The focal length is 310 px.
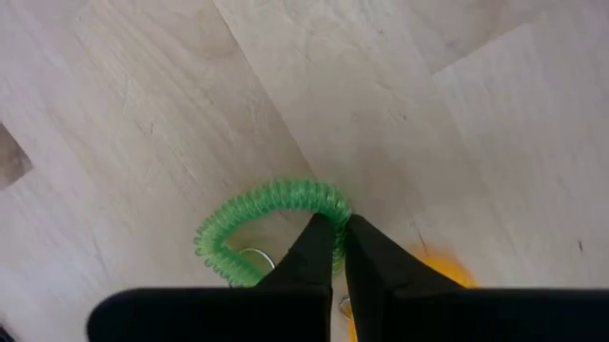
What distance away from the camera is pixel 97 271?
108mm

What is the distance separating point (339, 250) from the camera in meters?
0.095

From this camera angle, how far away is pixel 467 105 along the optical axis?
0.092 metres

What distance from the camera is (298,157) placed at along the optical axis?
0.099 metres

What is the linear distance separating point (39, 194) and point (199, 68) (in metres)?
0.068

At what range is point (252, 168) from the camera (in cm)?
10.0

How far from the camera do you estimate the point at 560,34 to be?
0.086 meters

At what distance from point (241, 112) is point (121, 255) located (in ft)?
0.219

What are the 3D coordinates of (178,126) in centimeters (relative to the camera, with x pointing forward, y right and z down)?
(9.5, -4.0, -1.4)

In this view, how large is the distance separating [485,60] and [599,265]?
3.05 inches

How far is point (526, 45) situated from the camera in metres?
0.087

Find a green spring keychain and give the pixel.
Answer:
[274, 197]

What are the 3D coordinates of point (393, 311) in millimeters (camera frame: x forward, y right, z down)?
(56, 16, 26)

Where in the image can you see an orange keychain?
[449,270]

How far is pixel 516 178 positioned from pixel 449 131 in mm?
28

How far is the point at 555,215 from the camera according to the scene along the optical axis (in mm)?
101
